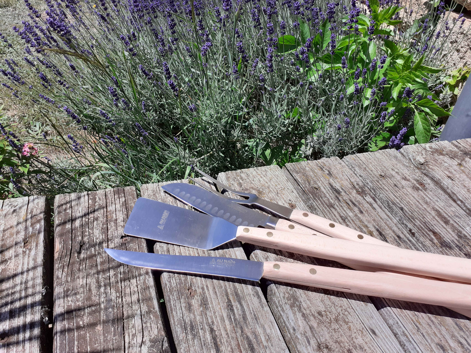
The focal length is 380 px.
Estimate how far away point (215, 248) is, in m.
0.451
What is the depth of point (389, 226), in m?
0.475
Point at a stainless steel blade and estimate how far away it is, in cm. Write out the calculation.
Position in the image: (192, 263)
Edge pixels: (104, 249), (263, 272)
Size in the image = sqrt((263 - 104)**2 + (272 - 249)**2) = 161 px
Real size ~ 17.6 cm
Depth = focal length * real size / size in the image = 380 * 17.6 / 161 = 41.5 cm
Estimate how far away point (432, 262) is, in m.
0.369
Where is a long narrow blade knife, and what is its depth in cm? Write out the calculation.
Position in the image: (228, 208)
Edge pixels: (160, 187), (314, 232)
Size in the image = sqrt((314 - 160)**2 + (232 - 187)**2) = 160 px
Real size ~ 20.7 cm
Depth = focal length * real size / size in the image = 380 * 20.7 / 160 = 49.2 cm
